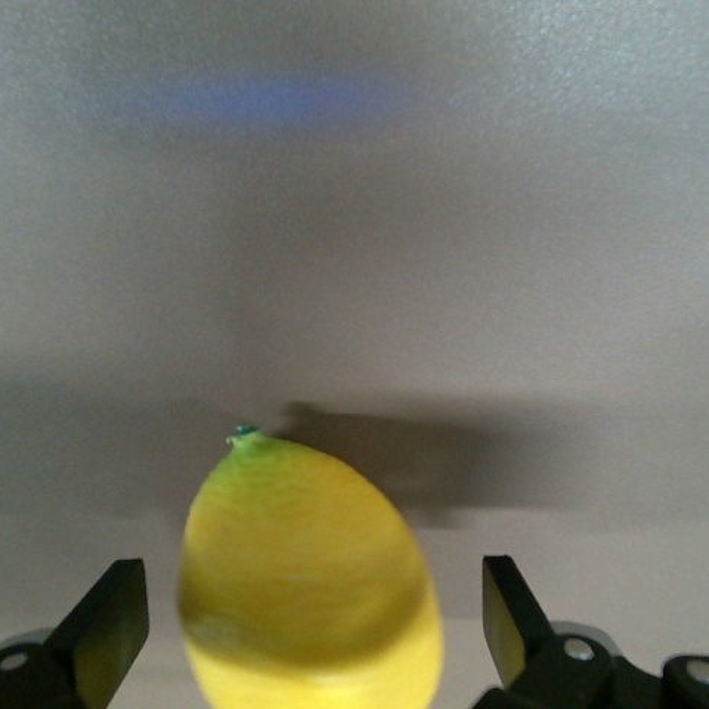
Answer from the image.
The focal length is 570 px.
- Is the lemon @ 309,604 positioned less than 7 centimetres from the arm's fingertips?
1. Yes 2. No
- 1.
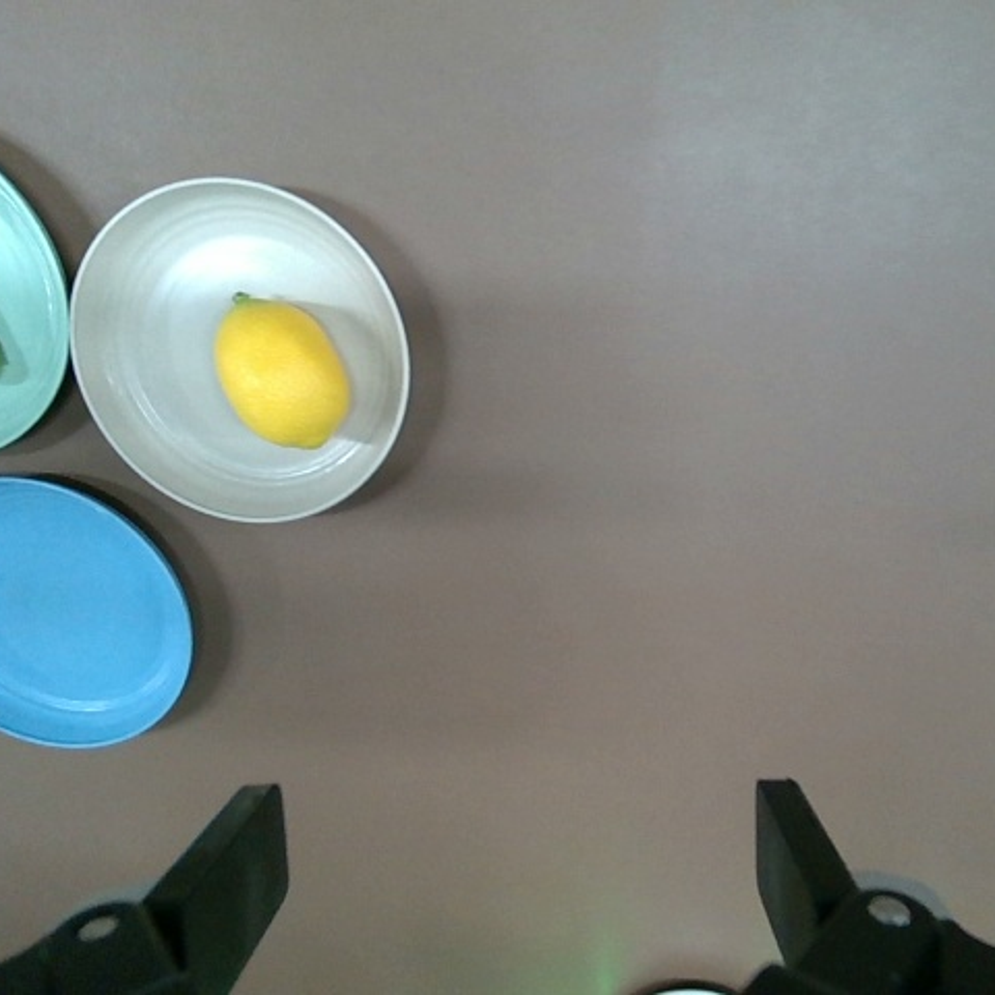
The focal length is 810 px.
- Is the lemon @ 282,374 positioned less than 40 centimetres from the arm's fingertips?
1. No 2. Yes
- 2.
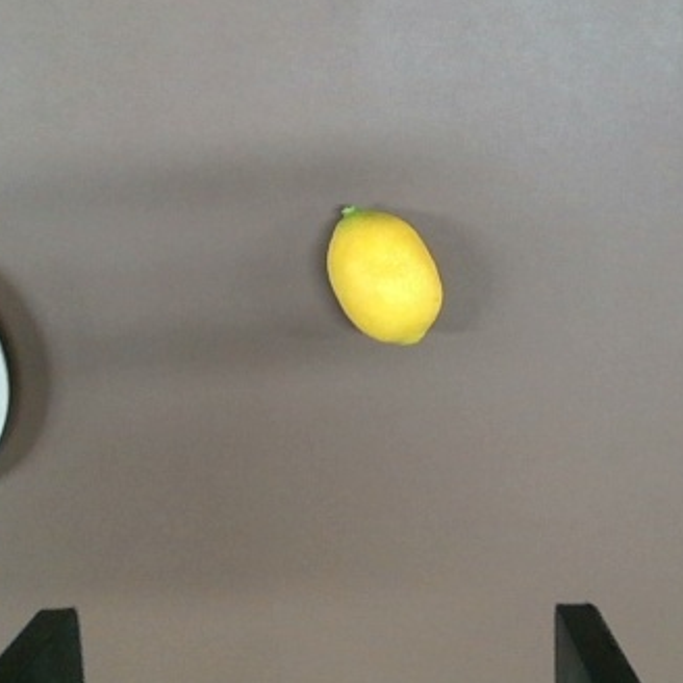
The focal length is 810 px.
- Is the lemon @ 384,277 positioned less than 43 centimetres from the arm's fingertips?
1. Yes 2. No
- 1.
